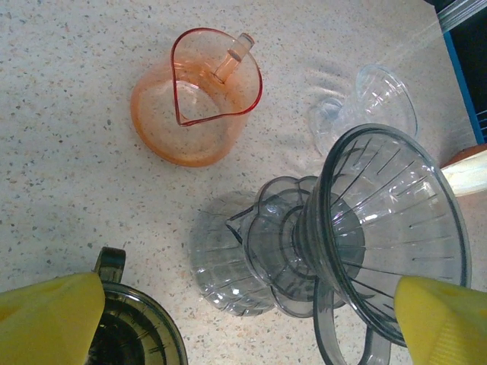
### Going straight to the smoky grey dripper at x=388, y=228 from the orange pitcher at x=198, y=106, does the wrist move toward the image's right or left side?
right

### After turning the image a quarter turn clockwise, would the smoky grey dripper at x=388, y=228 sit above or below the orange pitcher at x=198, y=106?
below

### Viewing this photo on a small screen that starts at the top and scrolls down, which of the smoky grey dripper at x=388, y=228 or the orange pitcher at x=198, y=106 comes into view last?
the smoky grey dripper

